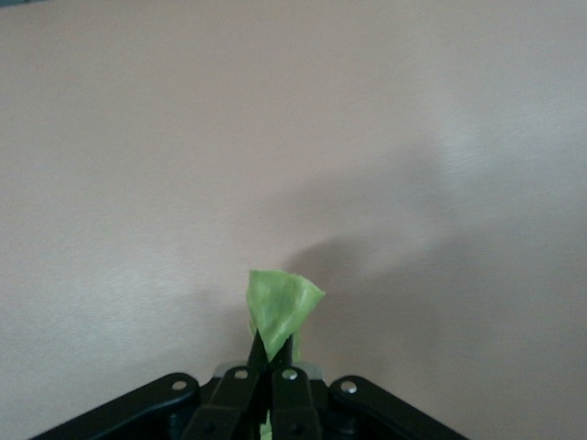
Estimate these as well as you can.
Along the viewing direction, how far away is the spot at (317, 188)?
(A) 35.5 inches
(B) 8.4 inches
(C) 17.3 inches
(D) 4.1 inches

B

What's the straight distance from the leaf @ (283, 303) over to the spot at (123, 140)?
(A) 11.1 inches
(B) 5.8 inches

B

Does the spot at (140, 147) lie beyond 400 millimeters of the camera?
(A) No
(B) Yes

A

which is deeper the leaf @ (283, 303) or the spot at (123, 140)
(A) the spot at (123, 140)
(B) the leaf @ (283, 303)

A

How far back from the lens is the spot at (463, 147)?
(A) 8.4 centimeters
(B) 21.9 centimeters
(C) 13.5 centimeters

B

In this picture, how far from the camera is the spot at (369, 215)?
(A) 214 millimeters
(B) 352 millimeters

A

